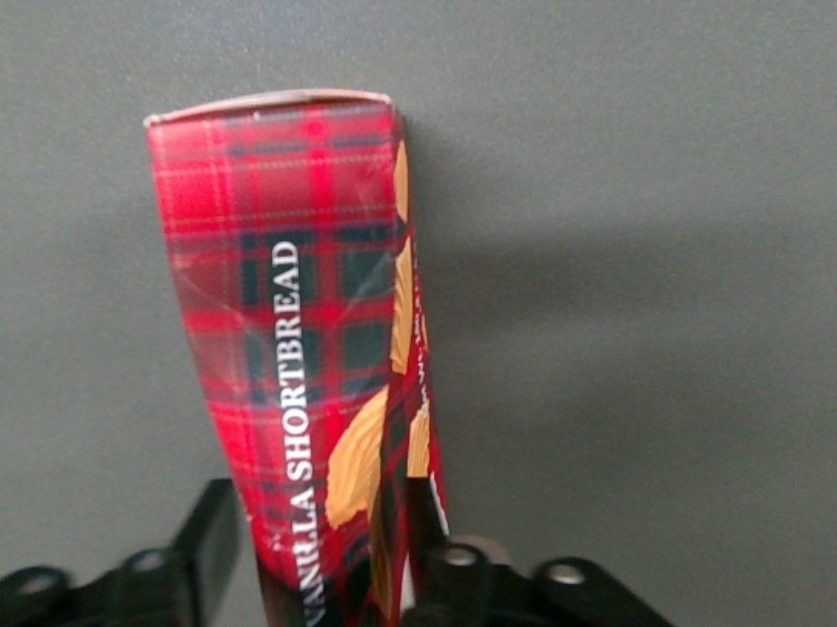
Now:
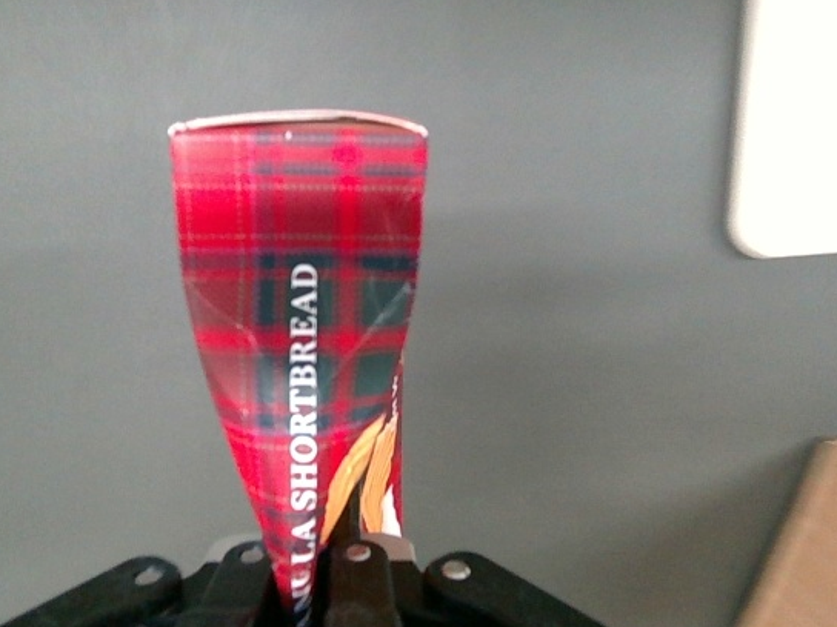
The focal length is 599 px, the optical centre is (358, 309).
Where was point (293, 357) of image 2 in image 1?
moved
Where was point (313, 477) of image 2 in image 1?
moved
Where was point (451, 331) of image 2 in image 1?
[804, 329]
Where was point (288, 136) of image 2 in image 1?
moved
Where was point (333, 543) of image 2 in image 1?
on the gripper
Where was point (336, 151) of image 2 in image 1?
moved
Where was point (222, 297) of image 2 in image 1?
moved
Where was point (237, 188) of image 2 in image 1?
moved
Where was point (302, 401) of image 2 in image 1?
moved
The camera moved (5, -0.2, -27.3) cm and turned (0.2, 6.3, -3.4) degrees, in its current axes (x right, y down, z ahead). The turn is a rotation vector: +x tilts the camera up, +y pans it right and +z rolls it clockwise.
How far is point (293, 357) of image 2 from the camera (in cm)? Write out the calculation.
Match in image 1: it moved, so can't triangulate
Depth ≈ 9.8 cm
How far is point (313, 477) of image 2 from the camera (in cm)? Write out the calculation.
Match in image 1: it moved, so can't triangulate
Depth ≈ 10.5 cm
